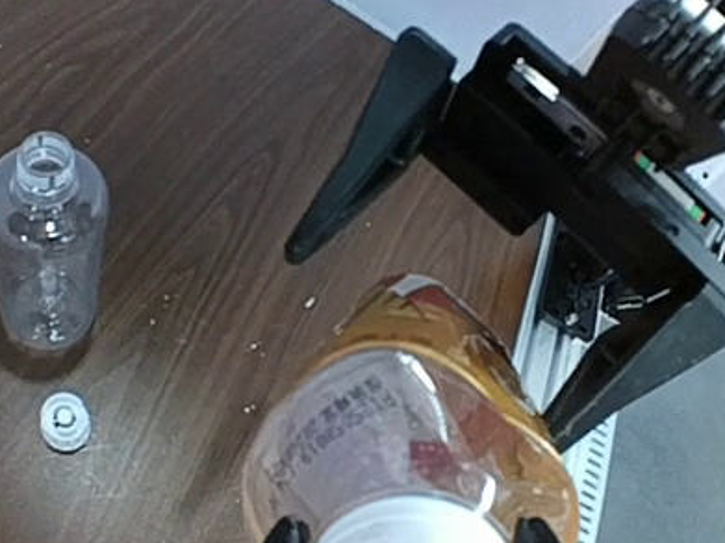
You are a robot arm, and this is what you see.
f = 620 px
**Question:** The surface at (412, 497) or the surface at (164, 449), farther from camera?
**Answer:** The surface at (164, 449)

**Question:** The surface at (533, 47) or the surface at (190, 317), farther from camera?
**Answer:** The surface at (190, 317)

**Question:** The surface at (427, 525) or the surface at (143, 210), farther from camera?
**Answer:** The surface at (143, 210)

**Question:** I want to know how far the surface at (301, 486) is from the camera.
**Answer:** 101 mm

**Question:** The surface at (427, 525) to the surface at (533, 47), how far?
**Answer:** 158 mm

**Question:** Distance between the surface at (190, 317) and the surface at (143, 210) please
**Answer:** 94 mm

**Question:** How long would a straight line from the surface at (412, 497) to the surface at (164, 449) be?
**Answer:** 345 mm

